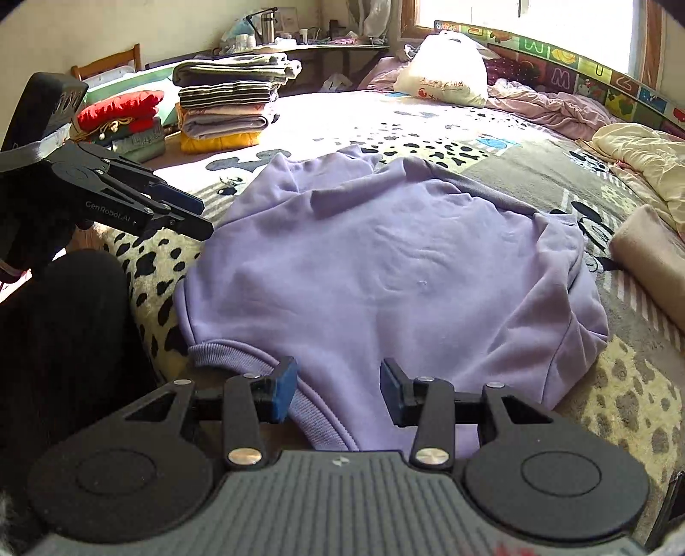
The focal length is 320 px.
**Question:** Can you see whether the surface at (x=467, y=297) or the surface at (x=117, y=260) is farther from the camera?
**Answer:** surface at (x=117, y=260)

**Question:** Is the surface at (x=553, y=333) nearer to the camera than the surface at (x=389, y=22), or the other way round?
**Answer:** surface at (x=553, y=333)

**Question:** Along the viewing direction, how far away is the surface at (x=509, y=192), in centimetres? No need to be exact. Just the number.
**Answer:** 47

**Question:** Could you check if the surface at (x=553, y=182) is closer to the camera than 30 cm?
**Answer:** no

